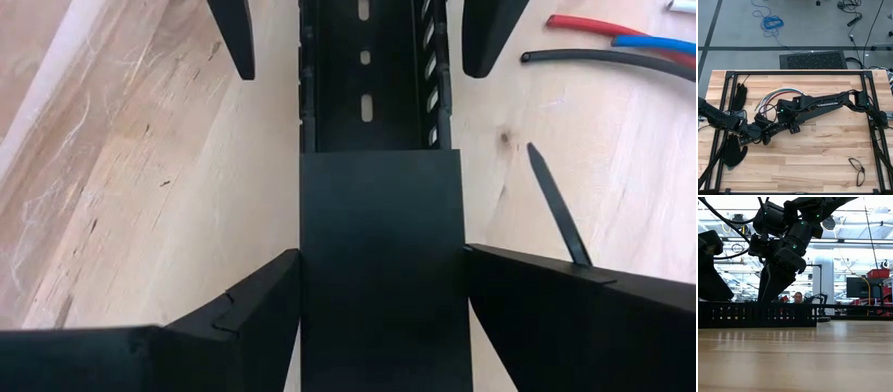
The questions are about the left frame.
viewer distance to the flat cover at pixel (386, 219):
0.105 meters
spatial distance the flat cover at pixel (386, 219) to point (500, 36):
0.066 meters
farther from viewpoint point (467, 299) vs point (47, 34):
point (47, 34)
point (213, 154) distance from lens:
0.159 meters
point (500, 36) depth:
0.108 meters
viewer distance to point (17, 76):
0.163 meters
